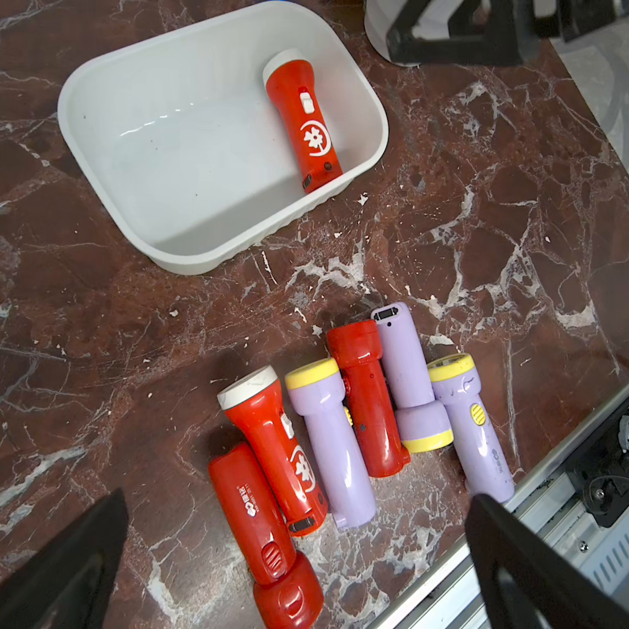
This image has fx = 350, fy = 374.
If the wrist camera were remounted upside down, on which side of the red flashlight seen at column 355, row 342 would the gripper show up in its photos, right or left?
right

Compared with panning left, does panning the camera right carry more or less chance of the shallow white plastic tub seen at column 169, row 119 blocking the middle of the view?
less

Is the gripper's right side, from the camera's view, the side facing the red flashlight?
yes

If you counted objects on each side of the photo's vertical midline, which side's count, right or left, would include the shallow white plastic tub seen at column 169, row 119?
left

